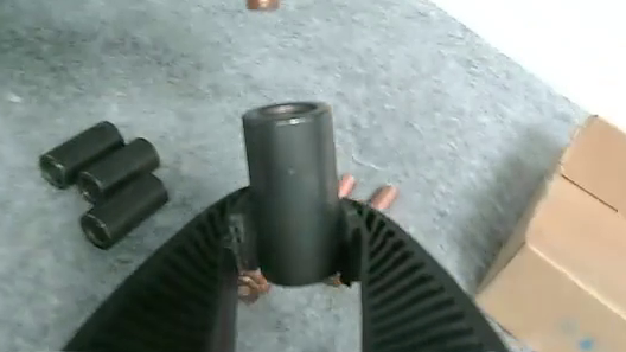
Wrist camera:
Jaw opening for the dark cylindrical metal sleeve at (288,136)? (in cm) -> Around 1.9 centimeters across.
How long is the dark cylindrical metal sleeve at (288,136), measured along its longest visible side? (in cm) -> It measures roughly 3.9 centimeters.
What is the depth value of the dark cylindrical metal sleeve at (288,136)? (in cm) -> 11.0 centimeters from the camera.
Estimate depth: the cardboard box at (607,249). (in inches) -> Roughly 12.7 inches.
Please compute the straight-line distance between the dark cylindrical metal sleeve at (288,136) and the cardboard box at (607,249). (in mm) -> About 288 millimeters, straight-line.
